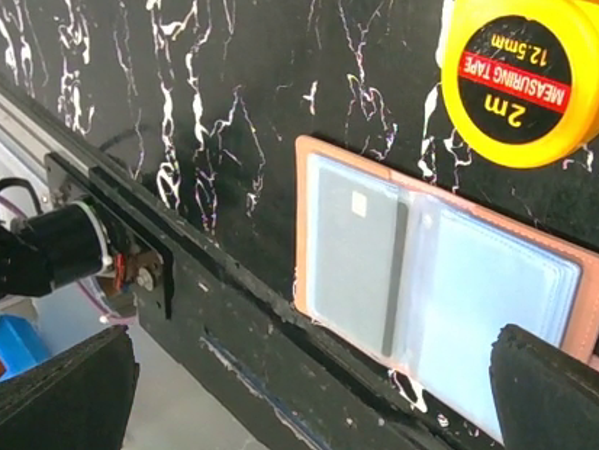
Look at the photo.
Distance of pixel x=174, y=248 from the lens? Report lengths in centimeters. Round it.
47 centimeters.
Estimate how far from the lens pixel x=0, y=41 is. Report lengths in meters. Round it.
0.58 meters.
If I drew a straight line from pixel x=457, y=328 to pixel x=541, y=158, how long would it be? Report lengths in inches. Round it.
4 inches.
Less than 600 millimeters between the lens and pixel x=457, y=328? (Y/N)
Y.
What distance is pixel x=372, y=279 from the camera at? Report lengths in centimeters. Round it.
30 centimeters.
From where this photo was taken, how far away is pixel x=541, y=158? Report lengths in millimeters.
198 millimeters.
